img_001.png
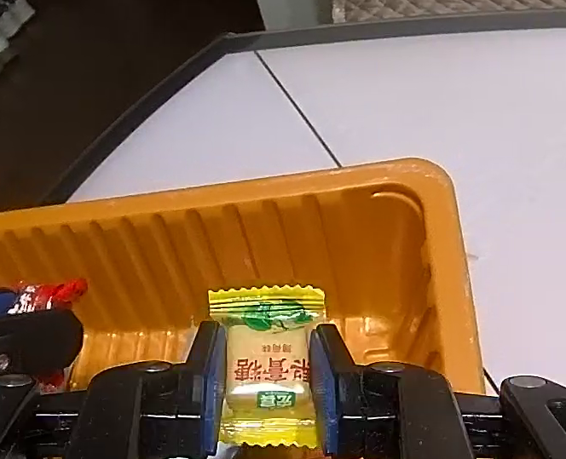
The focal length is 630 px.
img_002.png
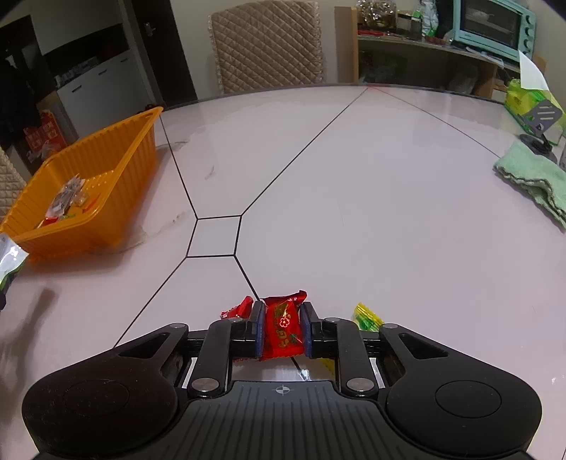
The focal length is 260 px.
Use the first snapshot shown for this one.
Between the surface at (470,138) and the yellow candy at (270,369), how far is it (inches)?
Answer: 9.3
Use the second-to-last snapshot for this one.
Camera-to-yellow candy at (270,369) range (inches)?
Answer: 5.4
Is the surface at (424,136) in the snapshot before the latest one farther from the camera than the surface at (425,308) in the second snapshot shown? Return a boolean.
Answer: true
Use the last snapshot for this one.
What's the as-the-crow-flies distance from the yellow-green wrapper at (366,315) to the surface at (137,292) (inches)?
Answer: 7.4
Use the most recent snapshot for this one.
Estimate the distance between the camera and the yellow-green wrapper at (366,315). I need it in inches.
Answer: 6.3
